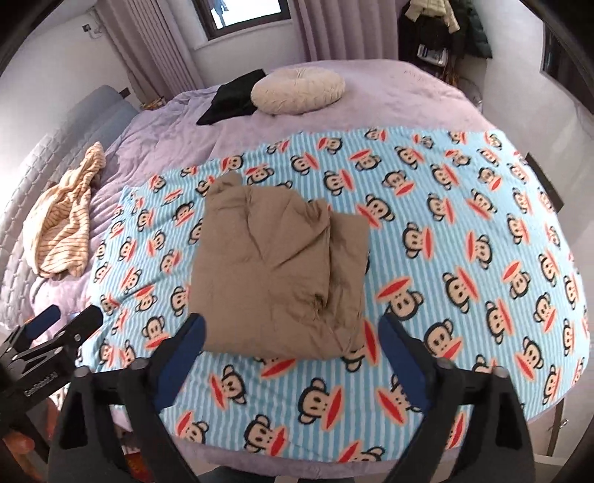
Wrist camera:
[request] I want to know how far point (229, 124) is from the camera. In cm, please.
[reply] 81.3 centimetres
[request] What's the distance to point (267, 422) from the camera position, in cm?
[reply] 28.7 centimetres
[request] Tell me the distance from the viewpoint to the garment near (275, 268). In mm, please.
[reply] 326 millimetres
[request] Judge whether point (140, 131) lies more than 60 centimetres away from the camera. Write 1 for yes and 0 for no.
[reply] 1
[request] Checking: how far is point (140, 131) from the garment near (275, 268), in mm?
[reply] 1310 millimetres
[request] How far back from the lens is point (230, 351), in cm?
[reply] 32.8 centimetres
